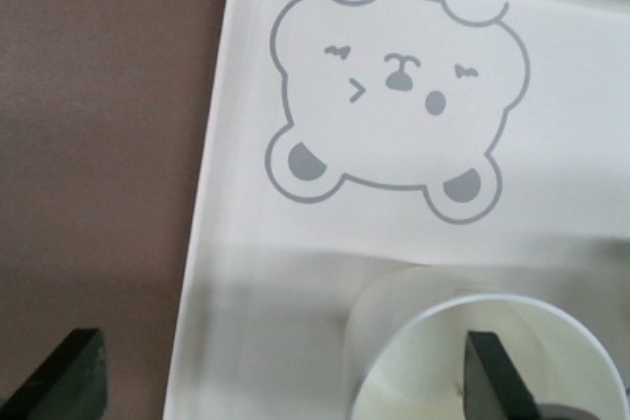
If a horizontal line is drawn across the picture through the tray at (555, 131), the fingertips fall below it.
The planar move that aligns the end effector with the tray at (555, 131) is 103 mm to the right and 56 mm up.
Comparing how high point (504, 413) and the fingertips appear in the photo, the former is lower.
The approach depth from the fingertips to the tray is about 86 mm.
